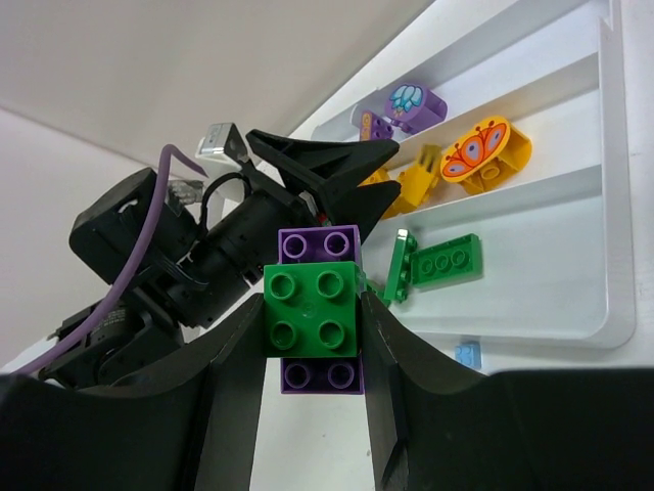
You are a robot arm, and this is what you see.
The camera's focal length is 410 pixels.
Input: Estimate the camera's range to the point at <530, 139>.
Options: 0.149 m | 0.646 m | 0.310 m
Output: 0.310 m
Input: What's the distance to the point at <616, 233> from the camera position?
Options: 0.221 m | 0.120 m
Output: 0.221 m
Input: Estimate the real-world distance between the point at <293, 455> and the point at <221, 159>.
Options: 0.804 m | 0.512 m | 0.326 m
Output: 0.326 m
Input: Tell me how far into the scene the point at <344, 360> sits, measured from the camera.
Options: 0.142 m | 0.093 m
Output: 0.142 m
